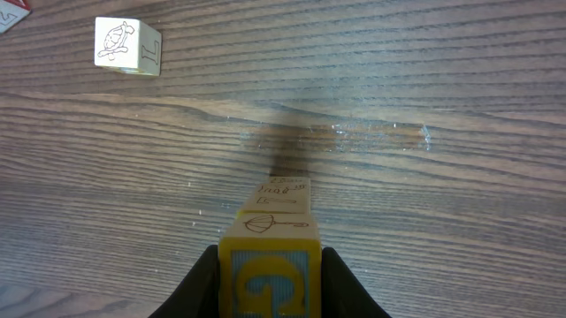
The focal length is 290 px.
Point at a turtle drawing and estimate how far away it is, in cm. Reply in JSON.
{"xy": [126, 46], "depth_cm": 18.0}
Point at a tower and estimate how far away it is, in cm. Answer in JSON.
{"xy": [269, 264], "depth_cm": 8.3}
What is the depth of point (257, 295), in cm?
8.3
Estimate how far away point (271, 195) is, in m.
0.15
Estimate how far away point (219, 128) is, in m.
0.21
